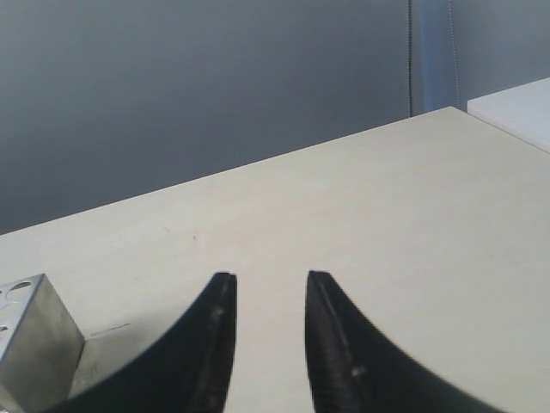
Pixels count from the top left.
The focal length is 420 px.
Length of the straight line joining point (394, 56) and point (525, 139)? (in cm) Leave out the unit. 38.5
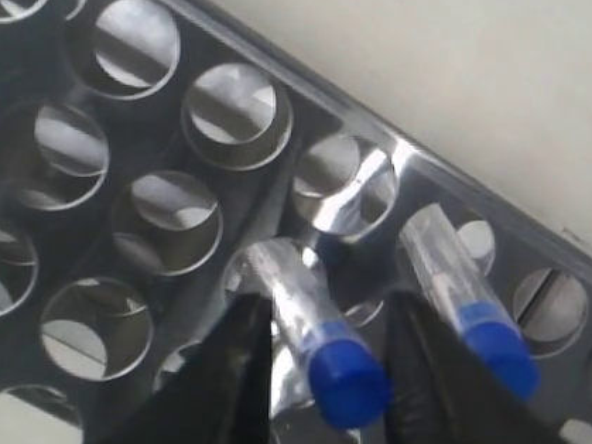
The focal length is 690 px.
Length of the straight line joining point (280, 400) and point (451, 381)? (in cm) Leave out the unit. 7.0
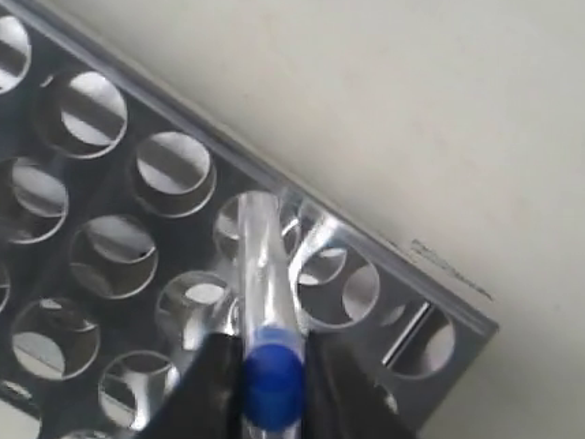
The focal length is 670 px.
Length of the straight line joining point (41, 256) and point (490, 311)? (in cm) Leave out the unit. 18.5
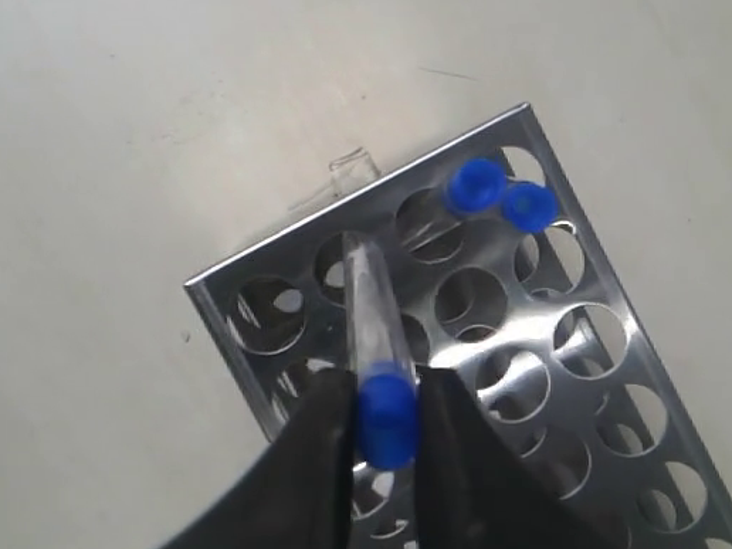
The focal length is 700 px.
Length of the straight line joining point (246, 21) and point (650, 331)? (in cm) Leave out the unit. 20.6
